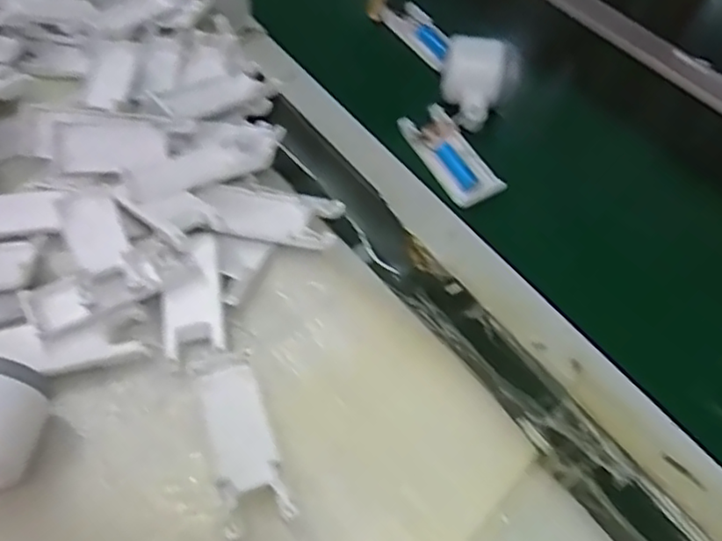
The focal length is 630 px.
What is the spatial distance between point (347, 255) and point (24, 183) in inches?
9.79

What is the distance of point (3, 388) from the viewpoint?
13.39 inches

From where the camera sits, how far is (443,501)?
35.3cm

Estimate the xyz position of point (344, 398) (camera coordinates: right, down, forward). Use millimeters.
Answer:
(-10, 78, 385)

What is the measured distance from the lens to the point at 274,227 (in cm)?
44.6

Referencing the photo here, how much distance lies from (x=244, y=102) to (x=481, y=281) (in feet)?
0.817

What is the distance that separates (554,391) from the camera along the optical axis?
40.5cm

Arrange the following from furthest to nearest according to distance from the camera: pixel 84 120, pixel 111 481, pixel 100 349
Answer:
pixel 84 120
pixel 100 349
pixel 111 481

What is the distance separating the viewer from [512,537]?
0.343m

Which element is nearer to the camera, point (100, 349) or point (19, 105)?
point (100, 349)

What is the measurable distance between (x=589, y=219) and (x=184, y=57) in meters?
0.576

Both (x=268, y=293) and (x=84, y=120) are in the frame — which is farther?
(x=84, y=120)

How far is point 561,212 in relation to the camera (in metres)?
0.881

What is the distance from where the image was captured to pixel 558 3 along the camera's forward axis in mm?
911

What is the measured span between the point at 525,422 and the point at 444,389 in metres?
0.053

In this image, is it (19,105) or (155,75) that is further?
(155,75)

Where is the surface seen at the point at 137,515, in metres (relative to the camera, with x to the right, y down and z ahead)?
(-0.117, 0.128, 0.330)

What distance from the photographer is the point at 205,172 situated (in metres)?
0.461

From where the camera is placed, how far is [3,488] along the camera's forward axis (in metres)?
0.337

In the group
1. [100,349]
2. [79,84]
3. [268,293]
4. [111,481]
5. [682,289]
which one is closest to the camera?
[111,481]

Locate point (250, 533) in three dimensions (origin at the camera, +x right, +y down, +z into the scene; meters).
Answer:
(-0.057, 0.136, 0.327)

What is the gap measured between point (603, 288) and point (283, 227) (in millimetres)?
559

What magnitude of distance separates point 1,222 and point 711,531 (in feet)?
1.614
